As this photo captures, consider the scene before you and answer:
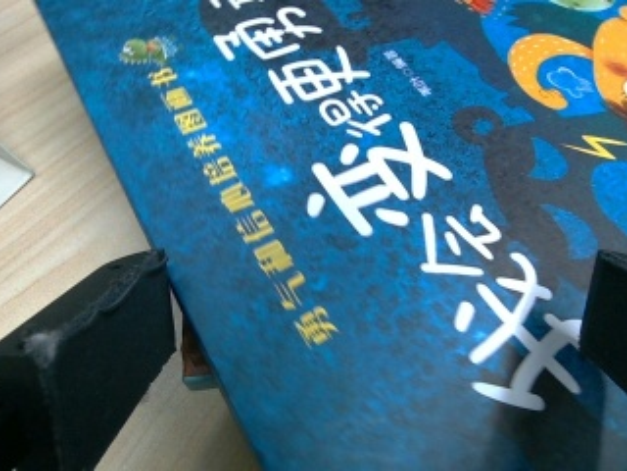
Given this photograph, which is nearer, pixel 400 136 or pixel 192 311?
pixel 192 311

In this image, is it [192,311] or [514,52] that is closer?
[192,311]

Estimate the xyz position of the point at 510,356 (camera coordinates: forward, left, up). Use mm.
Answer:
(86, -41, -25)

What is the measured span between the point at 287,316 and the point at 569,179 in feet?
0.285

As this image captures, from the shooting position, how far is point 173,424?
0.120 metres

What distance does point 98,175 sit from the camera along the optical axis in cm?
15.6

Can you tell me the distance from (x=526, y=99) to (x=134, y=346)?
0.133 meters

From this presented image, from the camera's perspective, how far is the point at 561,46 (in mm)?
157

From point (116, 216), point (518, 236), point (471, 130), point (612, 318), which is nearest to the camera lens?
point (612, 318)

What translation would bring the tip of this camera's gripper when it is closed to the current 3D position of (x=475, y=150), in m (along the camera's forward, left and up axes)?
(0.003, -0.029, 0.031)

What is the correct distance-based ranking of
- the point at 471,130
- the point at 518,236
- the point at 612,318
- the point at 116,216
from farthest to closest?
the point at 116,216 → the point at 471,130 → the point at 518,236 → the point at 612,318

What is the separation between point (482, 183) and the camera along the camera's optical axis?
4.28 inches

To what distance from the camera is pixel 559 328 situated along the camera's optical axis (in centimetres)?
8.9

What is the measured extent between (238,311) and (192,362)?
1.4 cm

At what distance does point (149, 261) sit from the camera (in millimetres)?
80

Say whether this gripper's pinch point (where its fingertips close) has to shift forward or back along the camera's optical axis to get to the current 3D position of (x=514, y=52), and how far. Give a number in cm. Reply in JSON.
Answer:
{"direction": "forward", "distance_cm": 3.8}

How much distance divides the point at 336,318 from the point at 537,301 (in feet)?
0.151

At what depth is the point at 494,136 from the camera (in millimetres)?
121

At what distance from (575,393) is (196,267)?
0.082 metres

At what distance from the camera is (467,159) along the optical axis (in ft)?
0.371

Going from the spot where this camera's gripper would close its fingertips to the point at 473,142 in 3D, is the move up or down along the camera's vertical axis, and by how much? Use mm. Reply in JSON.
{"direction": "up", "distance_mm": 34}

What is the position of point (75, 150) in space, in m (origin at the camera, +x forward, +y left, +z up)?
(0.161, 0.087, 0.031)

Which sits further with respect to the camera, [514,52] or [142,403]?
[514,52]

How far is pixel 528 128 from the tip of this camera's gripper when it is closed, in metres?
0.064

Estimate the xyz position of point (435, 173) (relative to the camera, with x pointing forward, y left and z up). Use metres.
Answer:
(0.109, -0.032, 0.016)

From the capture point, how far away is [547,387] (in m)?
0.083

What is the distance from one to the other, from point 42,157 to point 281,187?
10.7 centimetres
